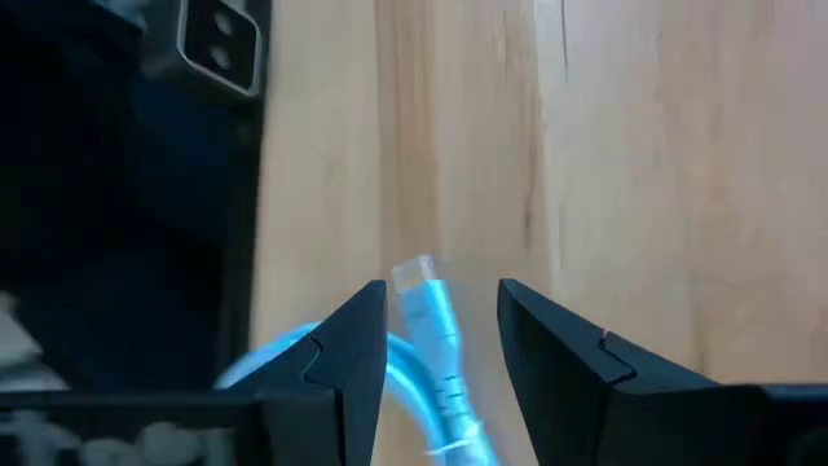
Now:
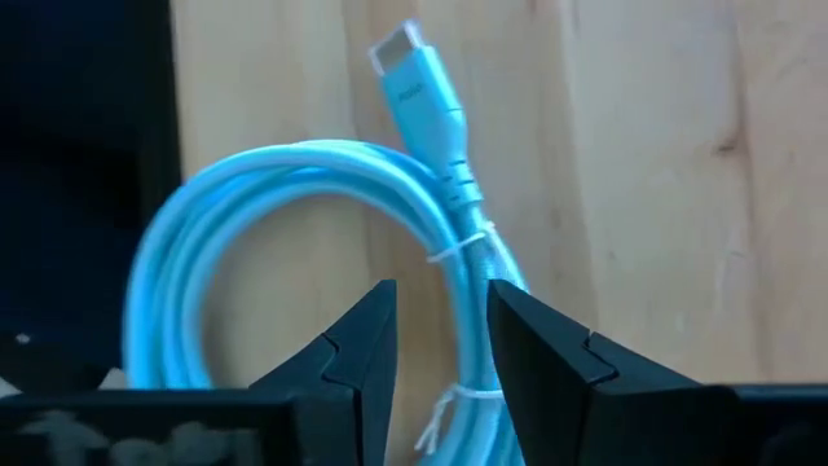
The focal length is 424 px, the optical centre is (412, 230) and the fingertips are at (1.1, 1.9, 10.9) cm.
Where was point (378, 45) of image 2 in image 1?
[400, 267]
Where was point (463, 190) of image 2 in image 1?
[452, 402]
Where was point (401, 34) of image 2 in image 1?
[417, 266]
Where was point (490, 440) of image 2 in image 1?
out of view
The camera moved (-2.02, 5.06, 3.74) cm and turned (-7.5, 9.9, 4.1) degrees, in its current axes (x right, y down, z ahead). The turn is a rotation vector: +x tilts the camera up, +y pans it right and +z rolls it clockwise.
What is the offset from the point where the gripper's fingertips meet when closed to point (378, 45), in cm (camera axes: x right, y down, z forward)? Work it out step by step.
Match in image 1: (400, 267)
Lens distortion: small
Without the rotation = (400, 267) rotated by (7.5, -9.9, -4.1) degrees = (326, 215)
Shift in y = 215 - 45 = 170 px
Pixels from centre = 215 - 230 = -15 px
Depth = (focal length * move down - pixels from centre * move ahead) / shift = (424 * 5.06 - (-15) * 3.74) / 170 = (2145.44 - (-56.1)) / 170 = 2201.54 / 170 = 13.0 cm
Right of the camera = (x - centre x) * depth / focal length = (378 - 412) * 13.0 / 424 = -1.0 cm
Down from the camera = (y - centre y) * depth / focal length = (45 - 230) * 13.0 / 424 = -5.7 cm
Offset = (right, down, depth) - fingertips = (-1.0, -5.7, 13.0) - (1.1, 1.9, 10.9) = (-2.1, -7.6, 2.1) cm
Between the fingers? no
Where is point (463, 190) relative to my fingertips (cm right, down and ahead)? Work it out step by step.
Match in image 1: (452, 402)
Lens distortion: small
Without the rotation = (452, 402) rotated by (7.5, -9.9, -4.1) degrees = (388, 339)
Shift in y = 339 - 190 = 149 px
Pixels from centre = 339 - 230 = 109 px
Depth = (focal length * move down - pixels from centre * move ahead) / shift = (424 * 5.06 - 109 * 3.74) / 149 = (2145.44 - 407.66) / 149 = 1737.78 / 149 = 11.7 cm
Right of the camera = (x - centre x) * depth / focal length = (463 - 412) * 11.7 / 424 = 1.4 cm
Down from the camera = (y - centre y) * depth / focal length = (190 - 230) * 11.7 / 424 = -1.1 cm
Offset = (right, down, depth) - fingertips = (1.4, -1.1, 11.7) - (1.1, 1.9, 10.9) = (0.3, -3.0, 0.8) cm
Between the fingers? no
